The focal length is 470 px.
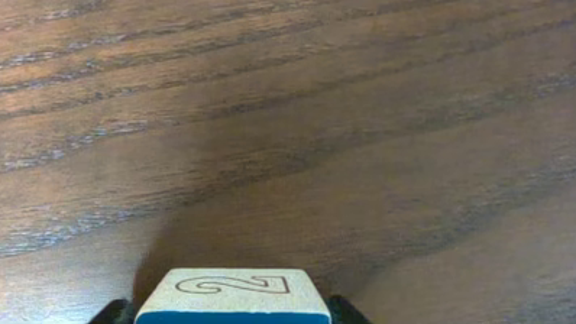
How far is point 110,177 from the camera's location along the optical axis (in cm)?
9.6

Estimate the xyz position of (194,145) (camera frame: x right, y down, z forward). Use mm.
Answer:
(-20, -4, 98)

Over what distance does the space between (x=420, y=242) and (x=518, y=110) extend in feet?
0.112

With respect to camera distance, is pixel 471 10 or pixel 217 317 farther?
pixel 471 10

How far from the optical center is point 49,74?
3.75 inches

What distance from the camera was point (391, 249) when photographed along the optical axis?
10.1 centimetres

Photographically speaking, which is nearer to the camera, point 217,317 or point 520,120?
point 217,317

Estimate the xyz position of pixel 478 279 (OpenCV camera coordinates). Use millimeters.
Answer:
(39, 24, 103)

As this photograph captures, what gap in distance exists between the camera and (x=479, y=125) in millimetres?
104

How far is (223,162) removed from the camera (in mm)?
98

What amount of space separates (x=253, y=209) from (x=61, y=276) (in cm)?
4.4

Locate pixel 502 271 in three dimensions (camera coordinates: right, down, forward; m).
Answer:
(0.044, 0.023, 0.104)

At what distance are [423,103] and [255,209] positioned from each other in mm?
41

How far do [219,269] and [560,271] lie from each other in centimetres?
7.0

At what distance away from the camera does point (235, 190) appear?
0.099m

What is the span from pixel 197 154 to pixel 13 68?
4.4 centimetres

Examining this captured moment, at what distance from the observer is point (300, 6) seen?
3.96 inches

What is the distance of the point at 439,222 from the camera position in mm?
102

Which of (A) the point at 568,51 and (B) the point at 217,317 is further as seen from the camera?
(A) the point at 568,51

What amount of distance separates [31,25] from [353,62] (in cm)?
7.0

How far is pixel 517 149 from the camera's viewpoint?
0.342ft
